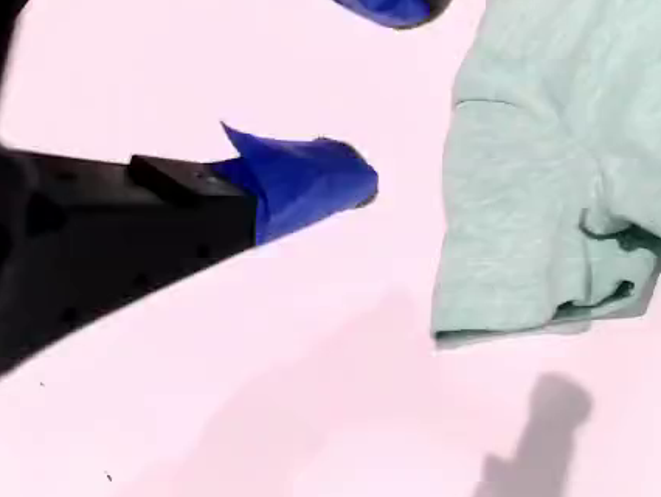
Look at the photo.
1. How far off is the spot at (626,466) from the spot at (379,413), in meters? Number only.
0.066
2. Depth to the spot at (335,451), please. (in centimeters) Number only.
17.2
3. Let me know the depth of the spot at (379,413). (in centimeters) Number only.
16.6
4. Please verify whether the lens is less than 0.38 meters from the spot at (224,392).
yes
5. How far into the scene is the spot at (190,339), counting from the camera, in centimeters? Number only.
23.9
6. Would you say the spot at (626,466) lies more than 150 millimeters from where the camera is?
no
